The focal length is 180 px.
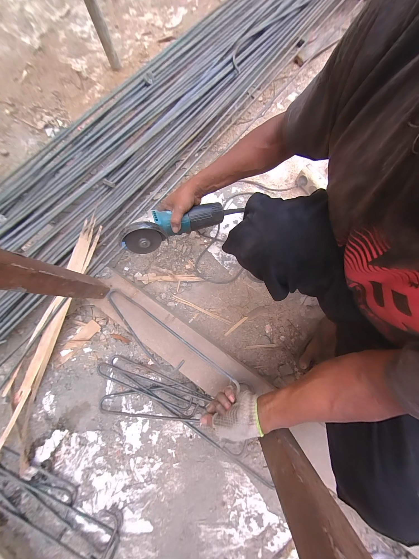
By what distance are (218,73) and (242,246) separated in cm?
78.8

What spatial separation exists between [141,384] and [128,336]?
0.150 metres

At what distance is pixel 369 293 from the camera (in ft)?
0.863

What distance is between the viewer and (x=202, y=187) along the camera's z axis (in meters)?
0.435

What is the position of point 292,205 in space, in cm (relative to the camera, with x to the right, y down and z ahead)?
(12.9, -11.5, 27.9)

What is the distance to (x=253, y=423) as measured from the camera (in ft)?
1.186

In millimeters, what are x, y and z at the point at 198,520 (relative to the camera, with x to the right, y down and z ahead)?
(-31, 659, 492)

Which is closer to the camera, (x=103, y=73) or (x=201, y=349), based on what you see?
(x=201, y=349)

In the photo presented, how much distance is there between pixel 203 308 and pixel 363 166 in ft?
1.657

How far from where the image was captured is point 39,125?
2.431ft

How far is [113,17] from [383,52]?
135.2 cm

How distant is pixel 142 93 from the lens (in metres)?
0.663

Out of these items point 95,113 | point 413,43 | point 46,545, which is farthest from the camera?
point 95,113

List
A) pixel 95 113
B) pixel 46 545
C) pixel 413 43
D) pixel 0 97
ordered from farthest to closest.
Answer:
pixel 0 97, pixel 95 113, pixel 46 545, pixel 413 43

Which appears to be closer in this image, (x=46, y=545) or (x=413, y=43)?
(x=413, y=43)

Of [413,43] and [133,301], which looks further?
[133,301]

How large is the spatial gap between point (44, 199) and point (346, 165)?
32.03 inches

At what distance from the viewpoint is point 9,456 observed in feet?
1.699

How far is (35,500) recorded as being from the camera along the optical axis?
0.493 m

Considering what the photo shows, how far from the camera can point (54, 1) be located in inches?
34.43

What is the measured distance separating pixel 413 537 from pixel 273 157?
62.8 centimetres

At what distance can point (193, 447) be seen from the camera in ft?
1.717

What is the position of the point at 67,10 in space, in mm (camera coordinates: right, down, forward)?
(-673, -1272, 851)
